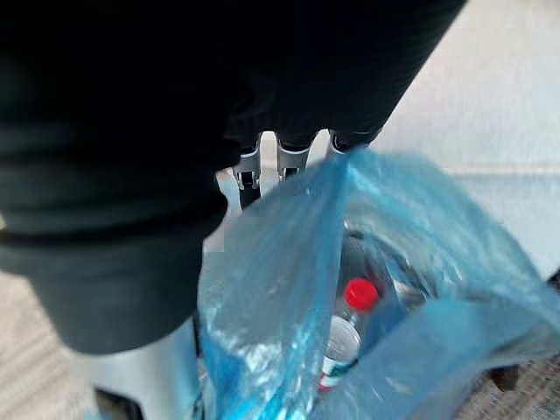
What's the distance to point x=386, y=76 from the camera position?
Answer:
Somewhere near 6.2 centimeters.
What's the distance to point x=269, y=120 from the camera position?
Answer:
Somewhere near 6.8 centimeters.
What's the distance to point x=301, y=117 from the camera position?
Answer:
Somewhere near 7.1 centimeters.
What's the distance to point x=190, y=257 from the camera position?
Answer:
Somewhere near 6.2 centimeters.
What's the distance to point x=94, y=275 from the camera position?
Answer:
Somewhere near 5.2 centimeters.
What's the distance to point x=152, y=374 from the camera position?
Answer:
Somewhere near 6.5 centimeters.
